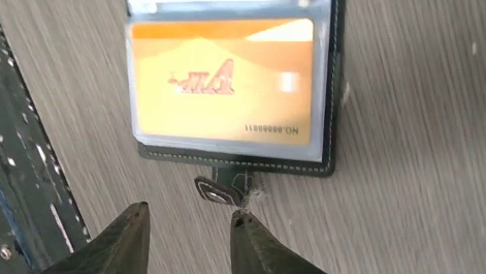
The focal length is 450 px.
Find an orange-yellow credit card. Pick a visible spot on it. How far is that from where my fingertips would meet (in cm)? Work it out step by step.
Where the fingertips would meet: at (187, 217), depth ≈ 14.9 cm
Orange-yellow credit card: at (225, 79), depth ≈ 20.3 cm
Ahead = object depth - fingertip depth = 20.3 - 14.9 = 5.4 cm
Right of the fingertips ≈ 1.6 cm
Down from the fingertips ≈ -5.6 cm
Distance = sqrt(ahead^2 + right^2 + down^2) = sqrt(5.4^2 + 1.6^2 + (-5.6)^2) = 7.9 cm
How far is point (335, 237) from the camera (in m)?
0.222
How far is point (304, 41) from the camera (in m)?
0.184
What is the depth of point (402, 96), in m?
0.187
